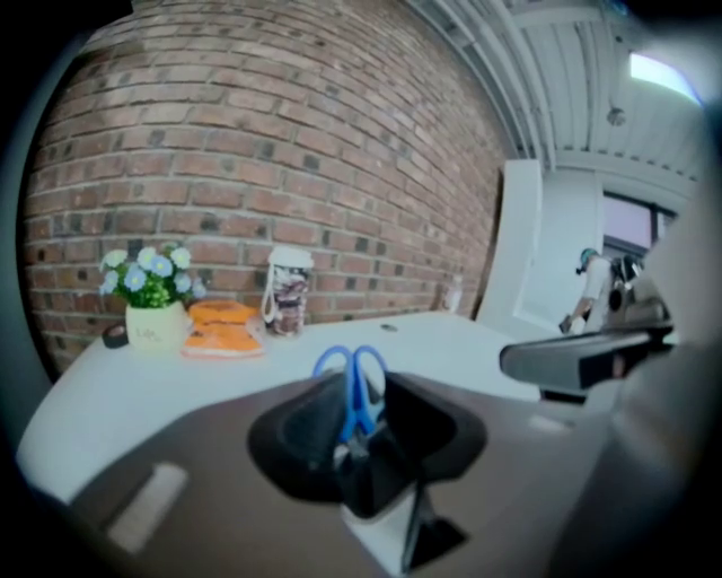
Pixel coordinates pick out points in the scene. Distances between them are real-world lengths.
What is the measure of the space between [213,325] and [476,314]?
161.0 centimetres

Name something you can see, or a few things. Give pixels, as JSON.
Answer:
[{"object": "scissors", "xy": [350, 371]}]

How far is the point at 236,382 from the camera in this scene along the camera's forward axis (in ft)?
0.651

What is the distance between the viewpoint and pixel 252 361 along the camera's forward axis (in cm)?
24.8

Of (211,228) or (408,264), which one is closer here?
(211,228)

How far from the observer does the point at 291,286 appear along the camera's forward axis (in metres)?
0.302

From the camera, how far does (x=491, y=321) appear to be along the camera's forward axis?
103.4cm

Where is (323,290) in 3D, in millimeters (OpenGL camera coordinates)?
(-103, -3, -450)

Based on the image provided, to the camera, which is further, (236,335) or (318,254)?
(318,254)

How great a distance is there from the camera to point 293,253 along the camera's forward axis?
12.00 inches

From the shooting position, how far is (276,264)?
0.284m

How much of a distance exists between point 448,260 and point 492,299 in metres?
0.609

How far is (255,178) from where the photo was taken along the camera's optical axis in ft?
0.933

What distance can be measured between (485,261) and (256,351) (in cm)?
142.3

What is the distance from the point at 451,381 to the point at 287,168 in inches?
22.22

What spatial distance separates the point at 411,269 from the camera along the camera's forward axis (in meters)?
0.627

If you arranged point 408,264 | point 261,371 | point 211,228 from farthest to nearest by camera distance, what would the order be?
1. point 408,264
2. point 211,228
3. point 261,371

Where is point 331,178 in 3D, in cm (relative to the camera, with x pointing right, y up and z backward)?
(-7.5, 27.2, -37.2)
